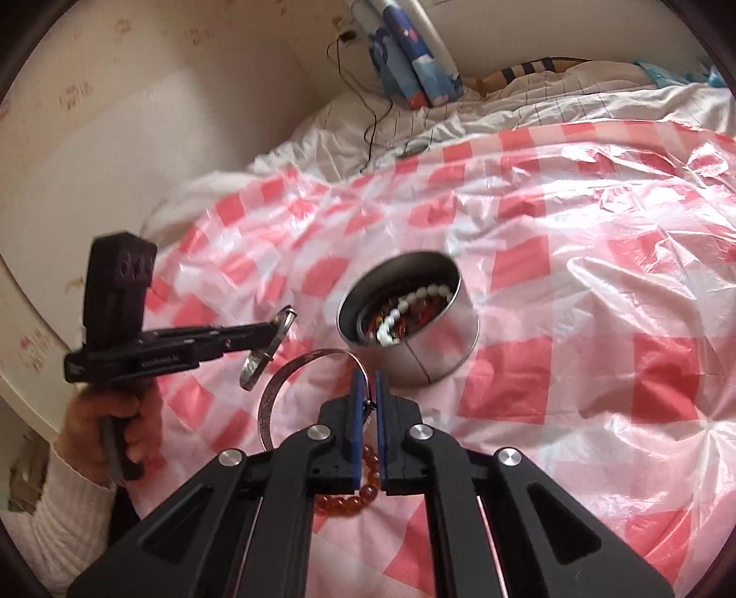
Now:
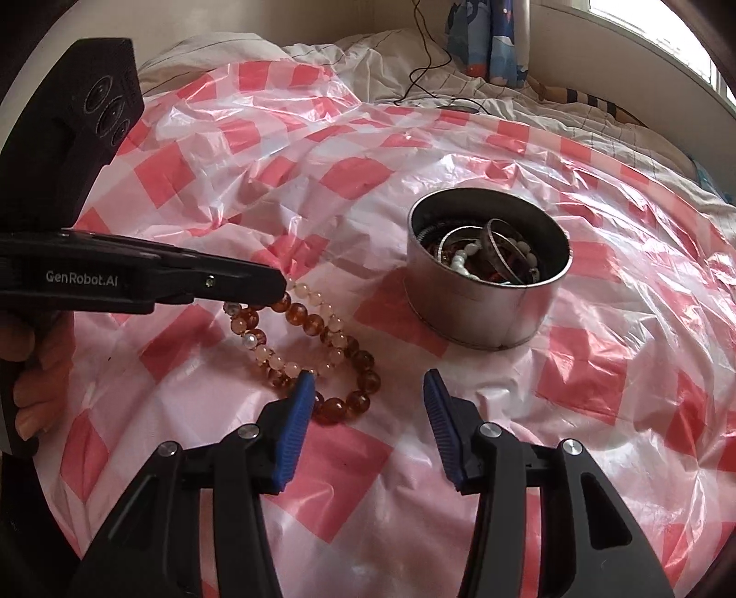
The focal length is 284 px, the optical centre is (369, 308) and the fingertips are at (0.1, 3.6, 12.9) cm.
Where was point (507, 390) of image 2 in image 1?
[432, 418]
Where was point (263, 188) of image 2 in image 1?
[268, 306]
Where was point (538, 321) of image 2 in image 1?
[464, 347]
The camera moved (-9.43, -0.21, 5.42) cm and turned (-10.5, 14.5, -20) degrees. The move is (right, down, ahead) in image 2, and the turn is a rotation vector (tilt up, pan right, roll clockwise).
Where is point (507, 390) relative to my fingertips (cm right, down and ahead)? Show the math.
Match in image 1: (432, 418)
Lens distortion: too large to triangulate
Depth by eye ≈ 12.6 cm
Right of the camera ≈ 6.9 cm
Down from the camera ≈ 4.1 cm
From the fingertips = (right, down, depth) − fingertips = (6.9, 4.1, 12.6) − (0.1, 3.6, 12.9) = (6.8, 0.5, -0.3) cm
Would closing now pinch that exact spot? no
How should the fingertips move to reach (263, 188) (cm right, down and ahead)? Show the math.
Match in image 1: (268, 306)
Lens distortion: too large to triangulate
Depth by eye ≈ 26.9 cm
Right of the camera ≈ -11.4 cm
Down from the camera ≈ -12.9 cm
From the fingertips = (right, down, depth) − fingertips = (-11.4, -12.9, 26.9) − (0.1, 3.6, 12.9) = (-11.5, -16.5, 14.0) cm
Would closing now pinch that exact spot? no
